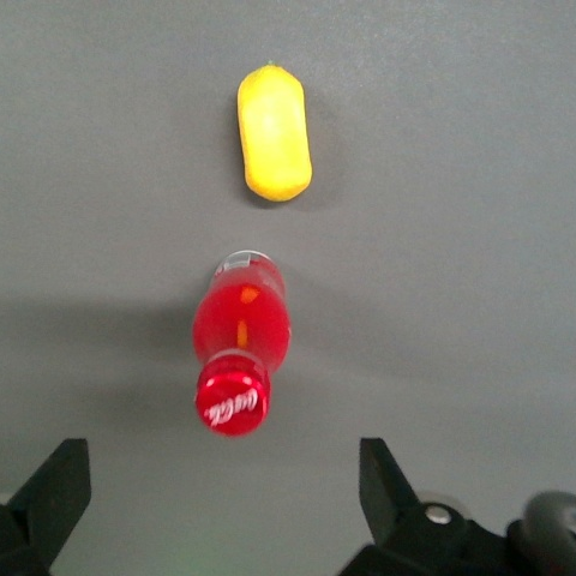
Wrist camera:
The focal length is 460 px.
> the yellow lemon broader than 6.7 centimeters
no
> how big is the yellow lemon lengthwise
Use cm.
About 8.2 centimeters, I think.
> Estimate the real-world distance between the yellow lemon @ (x=274, y=131) and the bottle @ (x=239, y=342). Use cm.
They're about 14.0 centimeters apart.
